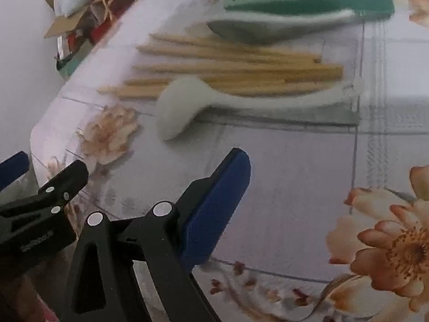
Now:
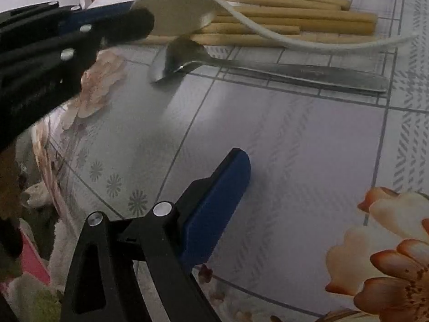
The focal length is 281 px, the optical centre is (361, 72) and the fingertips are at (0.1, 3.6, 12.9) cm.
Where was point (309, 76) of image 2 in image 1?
[295, 116]
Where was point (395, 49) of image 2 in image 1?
[359, 88]
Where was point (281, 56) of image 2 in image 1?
[272, 103]
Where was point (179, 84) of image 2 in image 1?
[191, 130]
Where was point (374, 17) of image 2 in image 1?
[340, 66]
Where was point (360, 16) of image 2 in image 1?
[329, 66]
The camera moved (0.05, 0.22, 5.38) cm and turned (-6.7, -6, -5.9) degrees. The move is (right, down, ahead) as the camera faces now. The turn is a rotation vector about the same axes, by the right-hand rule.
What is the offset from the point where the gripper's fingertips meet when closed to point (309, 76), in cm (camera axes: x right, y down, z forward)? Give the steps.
In image 1: (295, 116)
Lens distortion: small
Corrected for the turn = (295, 116) rotated by (6.7, 6, 5.9) degrees = (324, 77)
Disparity in x = 324 - 309 = 15 px
Pixels from centre = 324 - 361 = -37 px
Depth = (focal length * move right - pixels from centre * move ahead) / disparity = (281 * 0.05 - (-37) * 5.38) / 15 = (14.05 - (-199.06)) / 15 = 213.11 / 15 = 14.2 cm
Right of the camera = (x - centre x) * depth / focal length = (309 - 361) * 14.2 / 281 = -2.6 cm
Down from the camera = (y - centre y) * depth / focal length = (76 - 72) * 14.2 / 281 = 0.2 cm
From the fingertips = (right, down, depth) - fingertips = (-2.6, 0.2, 14.2) - (0.1, 3.6, 12.9) = (-2.7, -3.4, 1.3) cm
Between the fingers? no
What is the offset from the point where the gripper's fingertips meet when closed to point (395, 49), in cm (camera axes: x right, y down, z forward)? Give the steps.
In image 1: (359, 88)
Lens distortion: small
Corrected for the turn = (359, 88) rotated by (6.7, 6, 5.9) degrees = (389, 56)
Disparity in y = 56 - 49 = 7 px, too small to triangulate
Estimated depth: about 16.0 cm
Right of the camera = (x - centre x) * depth / focal length = (395 - 361) * 16.0 / 281 = 1.9 cm
Down from the camera = (y - centre y) * depth / focal length = (49 - 72) * 16.0 / 281 = -1.3 cm
From the fingertips = (right, down, depth) - fingertips = (1.9, -1.3, 16.0) - (0.1, 3.6, 12.9) = (1.8, -4.9, 3.1) cm
Between the fingers? no
